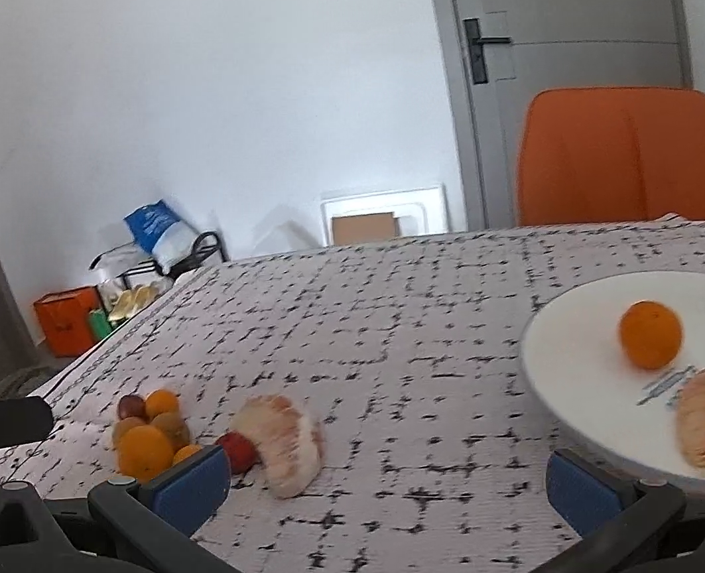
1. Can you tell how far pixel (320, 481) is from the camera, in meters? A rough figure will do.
about 0.25 meters
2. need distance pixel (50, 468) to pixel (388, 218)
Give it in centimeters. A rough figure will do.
about 160 centimeters
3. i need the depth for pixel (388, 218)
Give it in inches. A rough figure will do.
about 71 inches
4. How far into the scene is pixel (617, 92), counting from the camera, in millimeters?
about 741 millimeters
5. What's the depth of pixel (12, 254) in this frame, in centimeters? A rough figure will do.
about 241 centimeters
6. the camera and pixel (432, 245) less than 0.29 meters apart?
no
